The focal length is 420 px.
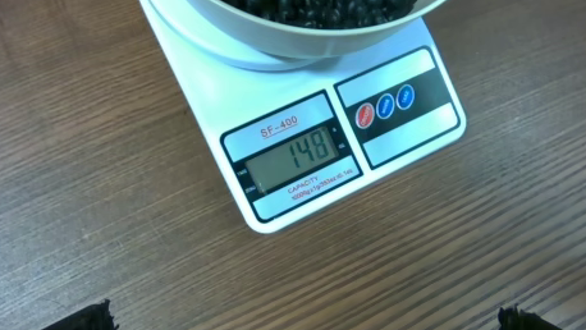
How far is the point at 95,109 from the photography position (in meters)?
0.251

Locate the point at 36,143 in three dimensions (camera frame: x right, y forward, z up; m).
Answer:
(-0.146, 0.245, 0.012)

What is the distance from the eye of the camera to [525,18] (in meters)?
0.295

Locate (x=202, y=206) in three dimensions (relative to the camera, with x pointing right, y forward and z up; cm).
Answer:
(-5.3, 24.9, -2.5)

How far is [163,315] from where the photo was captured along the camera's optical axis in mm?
237

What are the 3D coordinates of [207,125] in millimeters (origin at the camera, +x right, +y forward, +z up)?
(-47, 234, 21)

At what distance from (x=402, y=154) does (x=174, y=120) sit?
13.9cm

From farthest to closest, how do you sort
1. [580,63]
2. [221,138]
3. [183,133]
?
1. [580,63]
2. [183,133]
3. [221,138]

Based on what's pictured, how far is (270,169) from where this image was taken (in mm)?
238

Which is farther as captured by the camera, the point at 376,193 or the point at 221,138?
the point at 376,193

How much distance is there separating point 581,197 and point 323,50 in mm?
222

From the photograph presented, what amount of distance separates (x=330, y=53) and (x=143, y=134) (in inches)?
4.88

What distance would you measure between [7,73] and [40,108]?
27 millimetres

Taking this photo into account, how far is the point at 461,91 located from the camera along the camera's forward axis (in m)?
0.280

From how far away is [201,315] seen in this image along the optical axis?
0.240 m

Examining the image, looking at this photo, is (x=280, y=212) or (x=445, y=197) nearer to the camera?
(x=280, y=212)

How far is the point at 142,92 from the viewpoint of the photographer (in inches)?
10.07

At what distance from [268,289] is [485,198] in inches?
6.09

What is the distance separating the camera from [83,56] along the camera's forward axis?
0.838ft

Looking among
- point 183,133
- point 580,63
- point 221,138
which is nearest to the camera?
point 221,138

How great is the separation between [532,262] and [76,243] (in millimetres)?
286

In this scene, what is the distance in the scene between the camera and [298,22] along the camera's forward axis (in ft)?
0.708

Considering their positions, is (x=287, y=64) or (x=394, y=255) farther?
(x=394, y=255)
